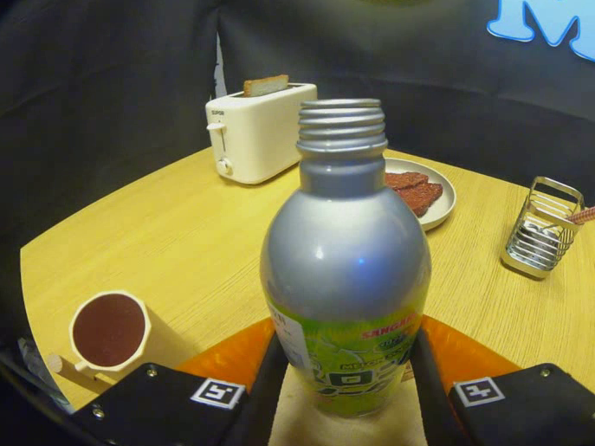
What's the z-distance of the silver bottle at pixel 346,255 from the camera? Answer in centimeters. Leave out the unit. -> 7.8
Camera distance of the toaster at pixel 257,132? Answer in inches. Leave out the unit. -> 17.0
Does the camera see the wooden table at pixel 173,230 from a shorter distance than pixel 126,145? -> yes
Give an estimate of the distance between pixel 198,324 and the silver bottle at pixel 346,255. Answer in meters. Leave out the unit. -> 0.230
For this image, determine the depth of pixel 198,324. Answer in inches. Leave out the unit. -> 9.9
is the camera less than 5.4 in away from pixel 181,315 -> no
